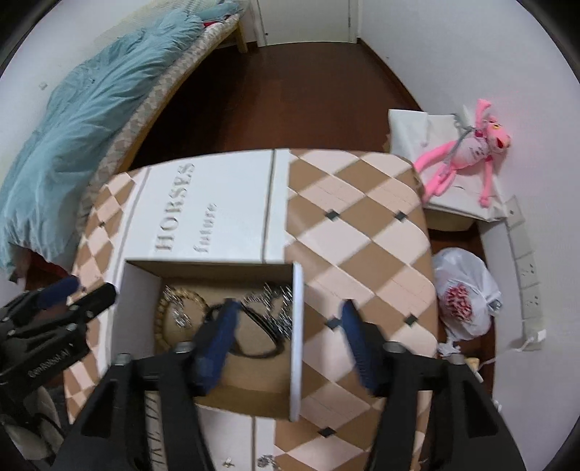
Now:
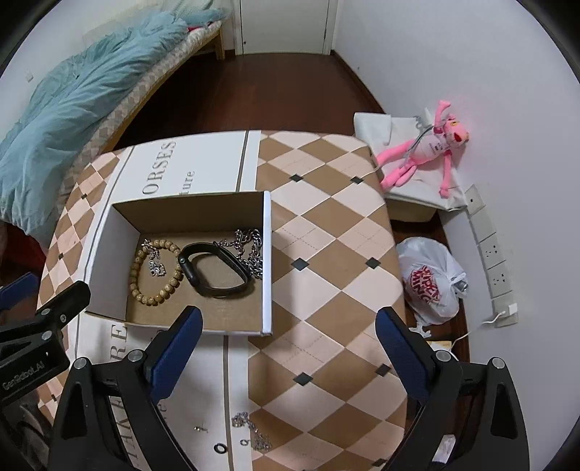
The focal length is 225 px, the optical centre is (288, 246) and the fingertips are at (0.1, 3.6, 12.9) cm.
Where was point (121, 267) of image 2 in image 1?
[145, 318]
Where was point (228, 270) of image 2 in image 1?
[257, 330]
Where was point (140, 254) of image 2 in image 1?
[163, 303]
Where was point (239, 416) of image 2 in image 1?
[264, 458]
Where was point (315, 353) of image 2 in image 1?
[341, 411]
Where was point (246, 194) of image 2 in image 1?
[275, 265]
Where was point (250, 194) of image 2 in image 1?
[279, 265]
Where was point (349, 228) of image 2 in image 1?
[389, 278]
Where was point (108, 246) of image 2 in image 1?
[129, 303]
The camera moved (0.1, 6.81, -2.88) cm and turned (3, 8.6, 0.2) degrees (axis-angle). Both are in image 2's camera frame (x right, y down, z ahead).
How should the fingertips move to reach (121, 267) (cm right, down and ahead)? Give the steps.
In image 1: (145, 318)
Lens distortion: too large to triangulate
Depth ≈ 20.1 cm
Right of the camera ≈ -18.8 cm
Down from the camera ≈ 2.4 cm
From the fingertips = (right, down, depth) − fingertips = (-18.8, 2.4, 20.1) − (0.1, 3.6, 12.9) = (-18.9, -1.2, 7.2) cm
Between the fingers? no
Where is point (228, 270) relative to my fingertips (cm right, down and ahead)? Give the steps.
In image 1: (257, 330)
Lens distortion: small
Without the rotation = (257, 330) rotated by (-3, -8.6, -0.2) degrees = (221, 347)
Shift in y = 347 − 270 = 77 px
Pixels from centre = 347 − 246 = 101 px
Depth = (focal length × move down − pixels from centre × move ahead) ÷ shift = (225 × 6.81 − 101 × (-2.88)) ÷ 77 = (1532.25 − (-290.88)) ÷ 77 = 1823.13 ÷ 77 = 23.7 cm
Right of the camera = (x − centre x) × depth ÷ focal length = (228 − 288) × 23.7 ÷ 225 = -6.3 cm
Down from the camera = (y − centre y) × depth ÷ focal length = (270 − 246) × 23.7 ÷ 225 = 2.5 cm
From the fingertips = (right, down, depth) − fingertips = (-6.3, 2.5, 23.7) − (0.1, 3.6, 12.9) = (-6.4, -1.1, 10.8) cm
Between the fingers? no
